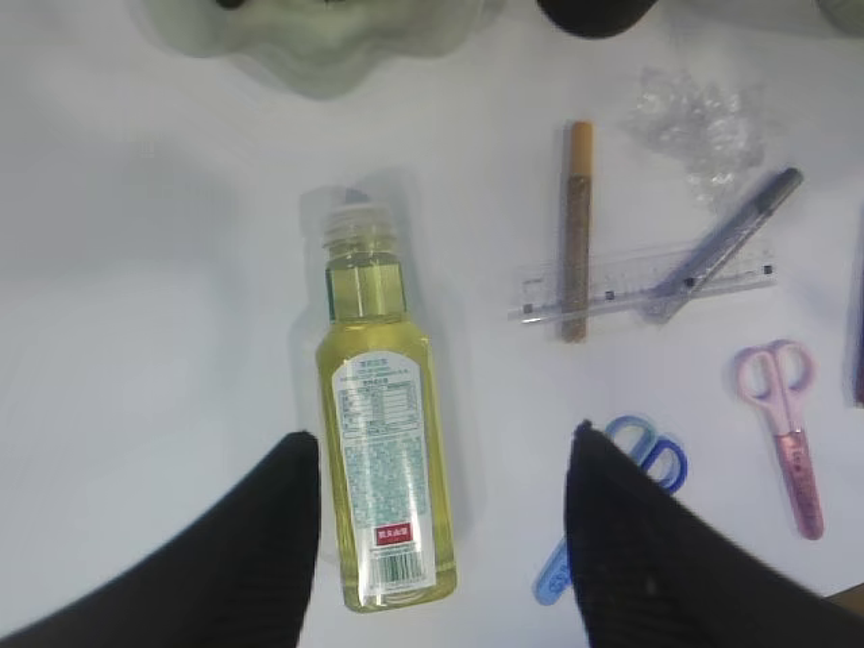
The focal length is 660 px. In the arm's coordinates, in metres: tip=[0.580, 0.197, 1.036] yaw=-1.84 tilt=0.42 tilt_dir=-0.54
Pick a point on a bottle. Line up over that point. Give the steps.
Bottle: pixel (385, 434)
Going straight down, the gripper lands at: (388, 381)
Error right in the picture ≈ -0.001 m
Error up in the picture ≈ -0.025 m
Picture right, in the arm's axes = (cos(yaw), sin(yaw)) = (cos(-1.84), sin(-1.84)) = (-0.266, -0.964)
Picture up, in the arm's axes = (-sin(yaw), cos(yaw)) = (0.964, -0.266)
Move = error right × picture right + error up × picture up = -0.001 × (-0.266, -0.964) + (-0.025) × (0.964, -0.266) = (-0.024, 0.008) m
Target = tip + move = (0.580, 0.197) + (-0.024, 0.008) = (0.556, 0.205) m
Distance to move = √((-0.024)² + 0.008²) = 0.025 m
Lined up before the move (within 0.02 m)? 0.025 ≥ 0.02, so no
